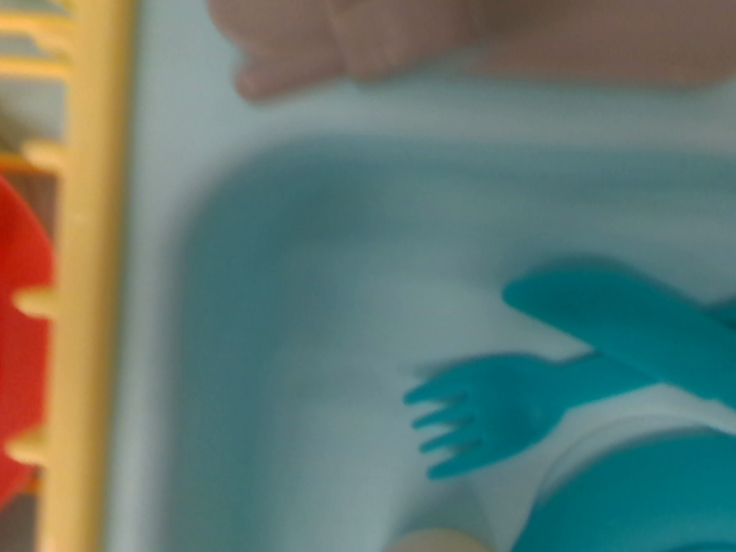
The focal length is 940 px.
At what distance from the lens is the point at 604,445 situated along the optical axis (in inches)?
8.61

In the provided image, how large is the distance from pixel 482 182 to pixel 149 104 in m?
0.081

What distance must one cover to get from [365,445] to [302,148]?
83mm

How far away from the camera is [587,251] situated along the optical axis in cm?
21.5

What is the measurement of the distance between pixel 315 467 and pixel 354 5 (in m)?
0.138

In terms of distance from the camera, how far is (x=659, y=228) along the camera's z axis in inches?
8.40

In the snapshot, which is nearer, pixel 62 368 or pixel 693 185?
pixel 62 368

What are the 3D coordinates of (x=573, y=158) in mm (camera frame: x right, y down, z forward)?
(37, -21, 172)

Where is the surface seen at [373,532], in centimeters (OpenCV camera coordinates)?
(0.1, 6.1, 22.3)

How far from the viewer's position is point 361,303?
220mm

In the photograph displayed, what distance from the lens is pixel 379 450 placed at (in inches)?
8.72

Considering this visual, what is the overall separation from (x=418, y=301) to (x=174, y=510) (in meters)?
0.076

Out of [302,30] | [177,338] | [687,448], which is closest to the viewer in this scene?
[302,30]

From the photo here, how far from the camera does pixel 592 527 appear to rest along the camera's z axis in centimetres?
21.3

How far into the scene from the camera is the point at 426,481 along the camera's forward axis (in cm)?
22.1

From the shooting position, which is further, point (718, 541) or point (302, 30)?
point (718, 541)

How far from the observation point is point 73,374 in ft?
0.517

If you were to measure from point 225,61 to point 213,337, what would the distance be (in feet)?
0.175

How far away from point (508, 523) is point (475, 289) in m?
0.056

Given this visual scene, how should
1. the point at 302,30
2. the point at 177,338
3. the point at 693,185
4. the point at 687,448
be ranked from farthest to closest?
the point at 687,448 > the point at 693,185 > the point at 177,338 > the point at 302,30

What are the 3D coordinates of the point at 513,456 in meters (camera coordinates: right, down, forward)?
(0.034, 0.042, 0.219)

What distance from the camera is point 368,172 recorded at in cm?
20.3
